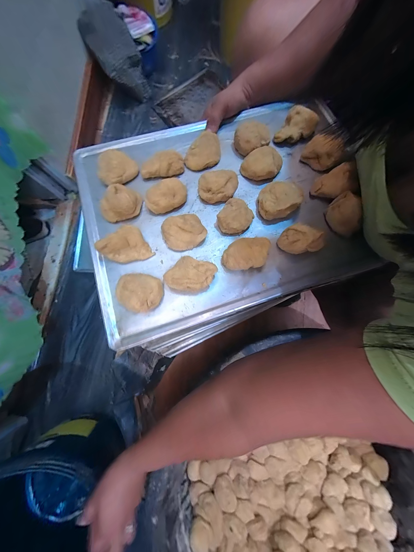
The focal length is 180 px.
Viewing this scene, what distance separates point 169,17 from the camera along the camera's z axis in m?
0.799

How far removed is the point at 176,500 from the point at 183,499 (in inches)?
1.35

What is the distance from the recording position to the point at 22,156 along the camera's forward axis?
48.2 cm

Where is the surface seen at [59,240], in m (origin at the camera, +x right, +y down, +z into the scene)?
(-0.560, -0.135, 0.683)

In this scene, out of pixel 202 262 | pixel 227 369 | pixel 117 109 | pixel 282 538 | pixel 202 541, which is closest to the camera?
pixel 202 262

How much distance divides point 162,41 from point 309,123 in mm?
996

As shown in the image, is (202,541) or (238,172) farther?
(202,541)

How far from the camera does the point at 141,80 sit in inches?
28.28

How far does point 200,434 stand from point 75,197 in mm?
898

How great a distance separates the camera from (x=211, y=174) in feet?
0.904

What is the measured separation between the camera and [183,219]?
0.816 feet

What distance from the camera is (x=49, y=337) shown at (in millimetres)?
637

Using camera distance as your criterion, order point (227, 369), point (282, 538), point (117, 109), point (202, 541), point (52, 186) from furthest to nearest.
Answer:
point (117, 109)
point (52, 186)
point (282, 538)
point (202, 541)
point (227, 369)

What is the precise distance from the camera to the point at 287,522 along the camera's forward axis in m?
0.453

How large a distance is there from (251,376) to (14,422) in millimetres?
761

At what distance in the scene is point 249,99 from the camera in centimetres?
31.6

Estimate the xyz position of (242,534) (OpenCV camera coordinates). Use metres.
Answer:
(0.081, 0.591, 0.412)

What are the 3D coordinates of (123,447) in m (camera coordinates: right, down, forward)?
(-0.235, 0.482, 0.507)

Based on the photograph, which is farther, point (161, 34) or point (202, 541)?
point (161, 34)

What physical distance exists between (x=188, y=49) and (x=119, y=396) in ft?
4.870

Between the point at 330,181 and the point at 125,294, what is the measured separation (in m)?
0.323

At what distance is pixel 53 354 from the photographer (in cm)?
62.8
